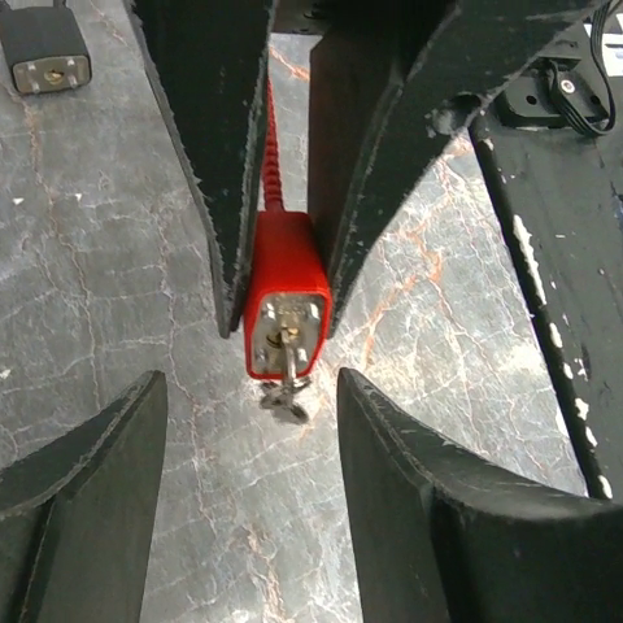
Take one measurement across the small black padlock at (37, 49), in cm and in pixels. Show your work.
Actual span ≈ 3.3 cm
Edge pixels: (4, 55), (84, 42)
Span in the image = √((84 - 4)² + (55 - 42)²) = 81 px
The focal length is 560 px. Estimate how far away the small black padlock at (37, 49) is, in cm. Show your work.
Depth = focal length × actual span / span in the image = 560 × 3.3 / 81 = 22.8 cm
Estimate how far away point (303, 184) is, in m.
0.256
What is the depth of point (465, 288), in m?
0.253
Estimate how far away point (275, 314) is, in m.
0.130
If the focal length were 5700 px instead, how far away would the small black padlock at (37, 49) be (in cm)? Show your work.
Depth = focal length × actual span / span in the image = 5700 × 3.3 / 81 = 232.2 cm
